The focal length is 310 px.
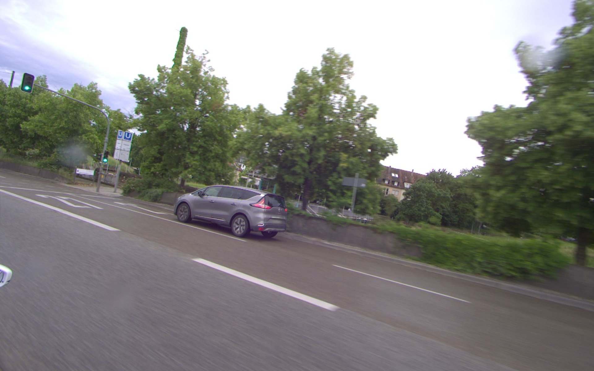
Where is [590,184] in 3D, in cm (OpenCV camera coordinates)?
(781, -24, 817)

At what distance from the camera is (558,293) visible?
8286 mm

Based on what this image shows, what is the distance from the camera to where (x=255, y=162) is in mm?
14131

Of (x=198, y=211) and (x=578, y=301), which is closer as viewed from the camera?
(x=578, y=301)

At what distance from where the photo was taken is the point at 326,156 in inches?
562

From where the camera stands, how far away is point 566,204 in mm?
8951

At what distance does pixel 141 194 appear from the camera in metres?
19.1

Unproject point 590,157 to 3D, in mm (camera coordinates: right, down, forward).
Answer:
(7829, -937, 8195)

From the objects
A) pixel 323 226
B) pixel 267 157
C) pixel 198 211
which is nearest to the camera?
pixel 198 211

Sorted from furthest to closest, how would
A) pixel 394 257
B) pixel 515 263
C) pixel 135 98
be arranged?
pixel 135 98, pixel 394 257, pixel 515 263

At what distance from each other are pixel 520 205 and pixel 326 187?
26.4ft

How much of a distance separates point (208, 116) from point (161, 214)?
756 cm

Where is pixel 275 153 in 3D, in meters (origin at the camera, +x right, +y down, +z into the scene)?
(-1.03, -1.73, 13.57)

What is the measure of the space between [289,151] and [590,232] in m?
11.8

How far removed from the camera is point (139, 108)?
18.9 meters

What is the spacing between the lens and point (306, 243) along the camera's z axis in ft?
38.6

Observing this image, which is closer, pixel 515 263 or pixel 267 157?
pixel 515 263

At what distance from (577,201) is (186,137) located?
61.2 feet

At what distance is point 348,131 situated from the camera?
13.6m

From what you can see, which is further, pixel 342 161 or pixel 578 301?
pixel 342 161

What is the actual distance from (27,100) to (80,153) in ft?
32.7

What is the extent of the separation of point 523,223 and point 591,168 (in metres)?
3.32

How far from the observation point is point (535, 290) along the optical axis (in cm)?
843
